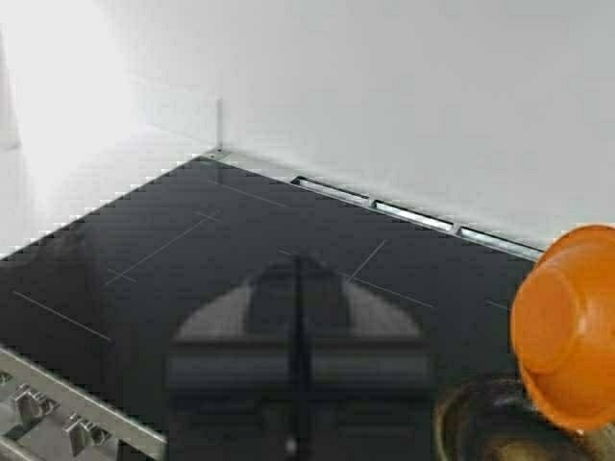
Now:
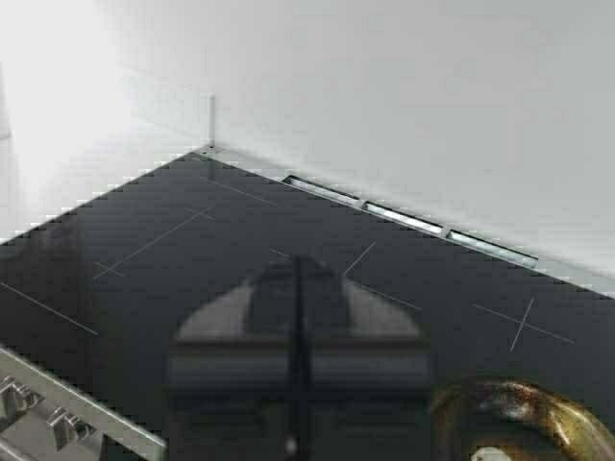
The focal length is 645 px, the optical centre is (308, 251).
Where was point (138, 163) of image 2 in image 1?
[146, 170]
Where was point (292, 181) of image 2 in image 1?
[300, 182]
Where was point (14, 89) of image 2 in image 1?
[22, 99]
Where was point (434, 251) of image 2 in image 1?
[444, 249]
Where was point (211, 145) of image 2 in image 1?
[219, 148]
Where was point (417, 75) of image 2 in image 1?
[422, 73]
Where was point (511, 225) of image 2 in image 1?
[521, 221]
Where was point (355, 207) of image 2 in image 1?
[364, 207]
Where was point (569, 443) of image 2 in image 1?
[585, 437]
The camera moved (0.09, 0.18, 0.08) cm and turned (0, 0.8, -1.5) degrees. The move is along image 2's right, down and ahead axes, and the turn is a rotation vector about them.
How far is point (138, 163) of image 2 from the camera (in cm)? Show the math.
Same point in image 1: (146, 170)
Lens distortion: small
Without the rotation = (146, 170) rotated by (0, -0.8, 1.5) degrees = (139, 165)
Shift in y = 165 − 163 = 2 px, too small to triangulate
Estimated depth ≈ 103.8 cm
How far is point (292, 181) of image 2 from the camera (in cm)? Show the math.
Same point in image 1: (300, 182)
Lens distortion: small
Without the rotation = (300, 182) rotated by (0, -0.8, 1.5) degrees = (293, 182)
Shift in x = 293 − 292 = 1 px, too small to triangulate
Estimated depth ≈ 105.2 cm
